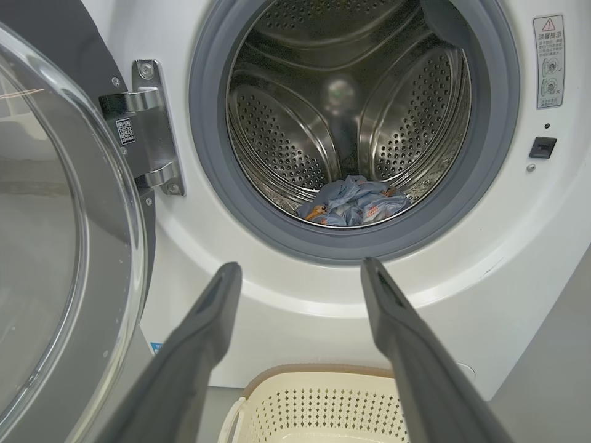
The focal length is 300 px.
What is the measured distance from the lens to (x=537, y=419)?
0.465 m

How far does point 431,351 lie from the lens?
0.216 ft

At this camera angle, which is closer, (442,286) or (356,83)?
(442,286)

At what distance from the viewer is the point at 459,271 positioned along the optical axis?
1.167ft

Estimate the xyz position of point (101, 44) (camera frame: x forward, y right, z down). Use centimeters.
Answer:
(21.4, -14.1, -12.9)

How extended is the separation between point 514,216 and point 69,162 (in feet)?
1.331

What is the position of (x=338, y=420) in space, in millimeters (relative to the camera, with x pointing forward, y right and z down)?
(455, 67, 306)

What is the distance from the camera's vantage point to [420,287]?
37.6 centimetres

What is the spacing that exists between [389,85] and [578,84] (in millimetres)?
320

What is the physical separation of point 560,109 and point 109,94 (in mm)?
388

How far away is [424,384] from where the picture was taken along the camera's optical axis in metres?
0.061

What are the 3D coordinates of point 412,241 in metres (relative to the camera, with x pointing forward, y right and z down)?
(0.345, 0.137, 0.024)

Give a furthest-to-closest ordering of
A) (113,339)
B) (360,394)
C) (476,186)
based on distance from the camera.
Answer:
(360,394) > (476,186) > (113,339)

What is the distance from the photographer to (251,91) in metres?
0.544

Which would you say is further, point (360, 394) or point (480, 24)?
point (360, 394)

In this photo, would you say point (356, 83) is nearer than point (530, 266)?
No

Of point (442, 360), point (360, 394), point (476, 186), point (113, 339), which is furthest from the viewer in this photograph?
point (360, 394)

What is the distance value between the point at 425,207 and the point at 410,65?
11.14 inches

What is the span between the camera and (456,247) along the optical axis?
344 millimetres

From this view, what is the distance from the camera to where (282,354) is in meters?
0.443

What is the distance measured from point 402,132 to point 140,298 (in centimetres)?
50.8

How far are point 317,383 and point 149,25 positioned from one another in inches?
18.26

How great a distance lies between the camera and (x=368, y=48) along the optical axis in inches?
19.63
